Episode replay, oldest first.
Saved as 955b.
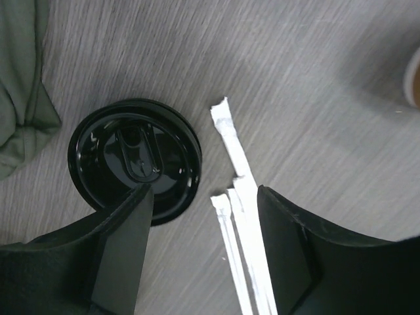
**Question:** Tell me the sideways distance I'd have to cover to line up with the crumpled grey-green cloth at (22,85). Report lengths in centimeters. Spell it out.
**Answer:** left: twelve centimetres

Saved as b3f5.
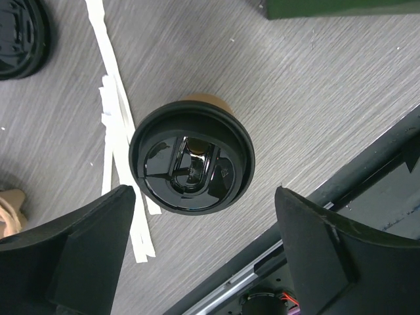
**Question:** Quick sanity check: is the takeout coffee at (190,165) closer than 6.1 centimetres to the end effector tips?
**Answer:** yes

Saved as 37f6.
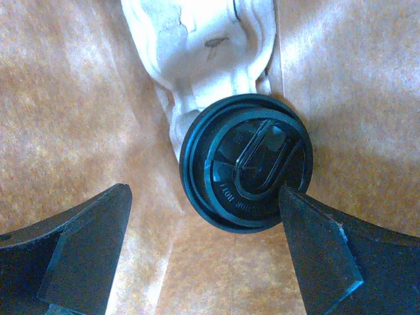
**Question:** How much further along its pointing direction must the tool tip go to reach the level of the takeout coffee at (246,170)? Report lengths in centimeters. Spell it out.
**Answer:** one centimetre

